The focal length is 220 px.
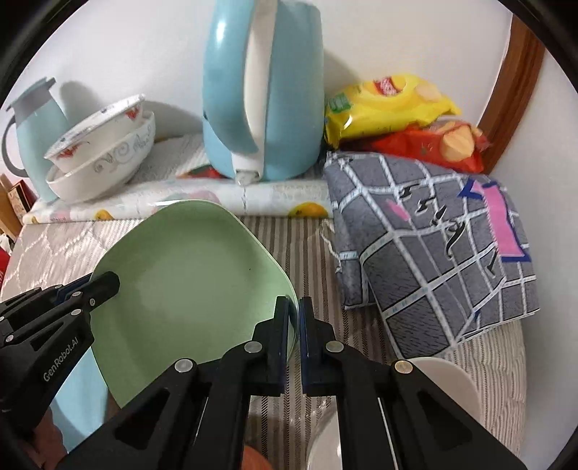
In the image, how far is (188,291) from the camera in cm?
14.8

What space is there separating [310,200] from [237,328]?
0.13 m

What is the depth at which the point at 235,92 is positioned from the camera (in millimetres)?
110

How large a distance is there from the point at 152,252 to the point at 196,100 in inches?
10.81

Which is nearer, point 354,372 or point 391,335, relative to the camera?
point 354,372

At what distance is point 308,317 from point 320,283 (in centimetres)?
9.3

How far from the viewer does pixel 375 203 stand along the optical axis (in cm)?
15.3

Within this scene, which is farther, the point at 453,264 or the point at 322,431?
the point at 453,264

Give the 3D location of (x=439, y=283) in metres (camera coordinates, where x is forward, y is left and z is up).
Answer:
(0.131, -0.102, -0.026)

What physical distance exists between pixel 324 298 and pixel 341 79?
1.027ft

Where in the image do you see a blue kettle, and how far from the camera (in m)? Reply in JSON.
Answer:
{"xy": [260, 90], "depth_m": 0.152}

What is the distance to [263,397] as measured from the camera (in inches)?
5.36

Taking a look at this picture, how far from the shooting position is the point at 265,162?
210mm

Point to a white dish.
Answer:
(444, 383)

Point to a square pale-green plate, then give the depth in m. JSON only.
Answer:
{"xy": [188, 271], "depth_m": 0.151}

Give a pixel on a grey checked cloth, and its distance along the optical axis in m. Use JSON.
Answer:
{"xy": [433, 235], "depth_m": 0.168}

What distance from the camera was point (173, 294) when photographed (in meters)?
0.15

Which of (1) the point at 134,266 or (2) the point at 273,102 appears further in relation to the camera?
(2) the point at 273,102

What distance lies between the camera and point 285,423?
0.412 feet

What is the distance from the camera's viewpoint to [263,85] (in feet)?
0.49

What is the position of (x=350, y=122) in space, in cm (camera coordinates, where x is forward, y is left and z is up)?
(22.5, -6.6, 14.6)
